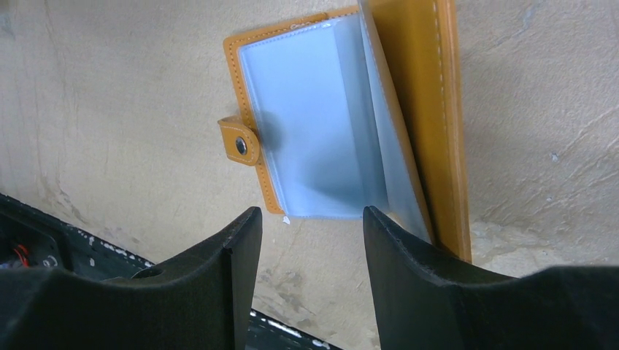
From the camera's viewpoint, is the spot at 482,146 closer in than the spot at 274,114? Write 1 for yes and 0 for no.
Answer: 1
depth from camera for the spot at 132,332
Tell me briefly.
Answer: About 5.0 centimetres from the camera.
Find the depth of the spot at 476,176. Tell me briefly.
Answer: I'd say 14.9 centimetres.
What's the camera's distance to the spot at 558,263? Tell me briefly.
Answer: I'd estimate 15.5 centimetres.
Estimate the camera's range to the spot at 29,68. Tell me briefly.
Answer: Close to 24.0 centimetres.
